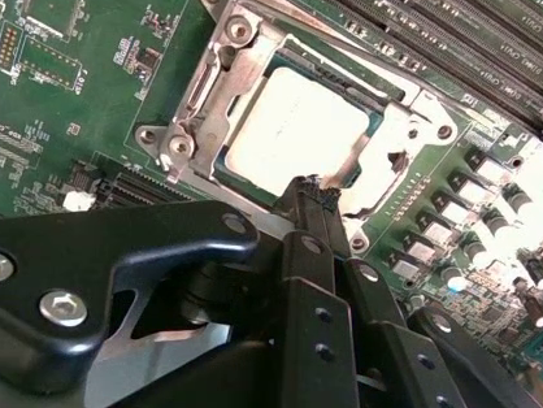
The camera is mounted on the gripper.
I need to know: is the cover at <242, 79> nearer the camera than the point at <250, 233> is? No
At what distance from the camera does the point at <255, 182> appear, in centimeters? 19.3
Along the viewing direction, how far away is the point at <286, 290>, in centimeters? 9.6
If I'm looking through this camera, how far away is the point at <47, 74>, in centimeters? 18.5
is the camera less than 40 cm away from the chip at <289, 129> Yes
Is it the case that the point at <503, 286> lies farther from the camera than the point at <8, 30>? Yes
